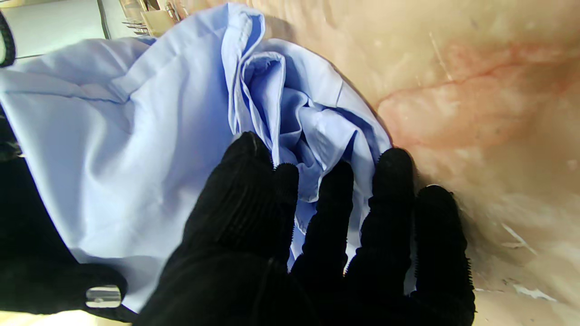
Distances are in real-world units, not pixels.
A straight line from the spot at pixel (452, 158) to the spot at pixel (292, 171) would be 72 millimeters long.
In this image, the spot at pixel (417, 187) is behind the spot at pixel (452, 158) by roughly 25 millimeters.
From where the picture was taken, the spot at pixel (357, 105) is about 127 millimeters away.
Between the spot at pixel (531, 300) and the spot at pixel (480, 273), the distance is 19 millimeters.
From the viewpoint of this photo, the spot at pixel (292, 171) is 127 millimeters away.
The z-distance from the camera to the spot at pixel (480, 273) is 116 millimeters.
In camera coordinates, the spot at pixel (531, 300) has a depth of 100 millimeters.
